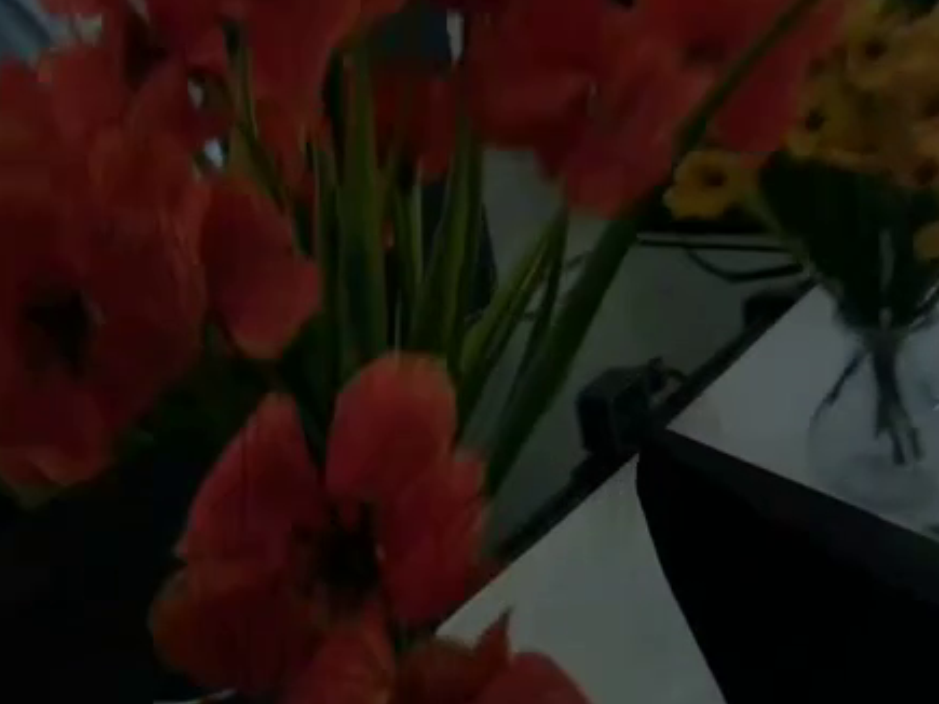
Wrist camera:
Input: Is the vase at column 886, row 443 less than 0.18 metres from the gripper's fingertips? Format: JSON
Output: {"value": false}
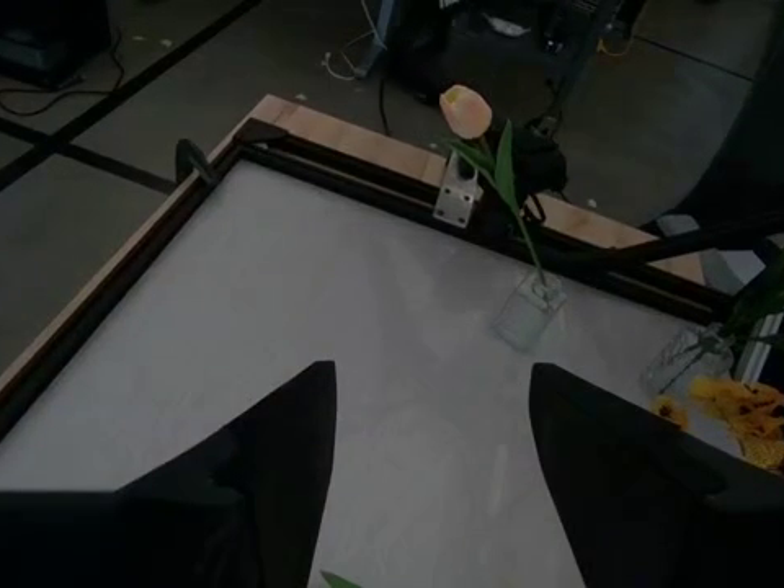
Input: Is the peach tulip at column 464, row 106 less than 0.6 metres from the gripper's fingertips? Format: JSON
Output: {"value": true}
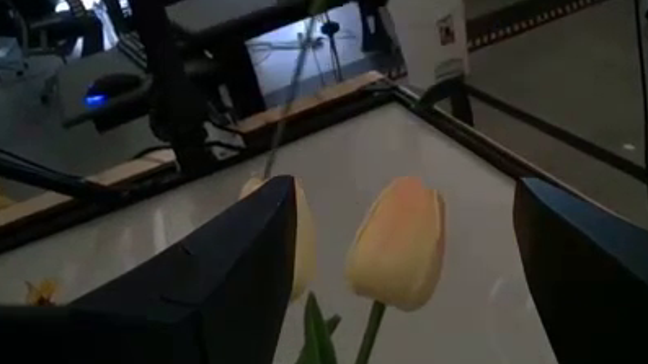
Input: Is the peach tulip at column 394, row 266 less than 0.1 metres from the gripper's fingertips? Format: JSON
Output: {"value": true}
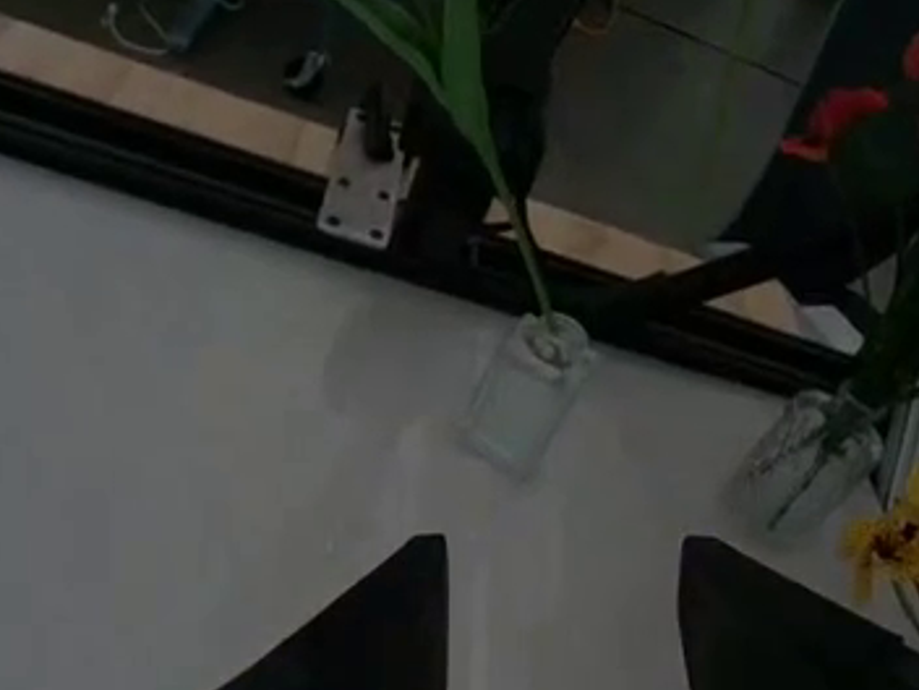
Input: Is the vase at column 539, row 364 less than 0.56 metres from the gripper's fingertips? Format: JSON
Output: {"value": true}
